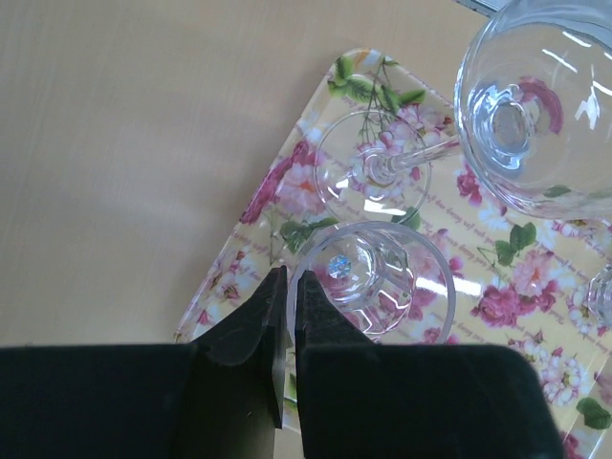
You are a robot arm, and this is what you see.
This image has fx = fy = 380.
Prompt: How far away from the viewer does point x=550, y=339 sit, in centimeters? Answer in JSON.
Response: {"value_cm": 26.2}

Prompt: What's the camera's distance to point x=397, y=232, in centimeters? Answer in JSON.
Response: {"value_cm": 22.5}

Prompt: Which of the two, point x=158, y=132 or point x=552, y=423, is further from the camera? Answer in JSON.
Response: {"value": "point x=158, y=132"}

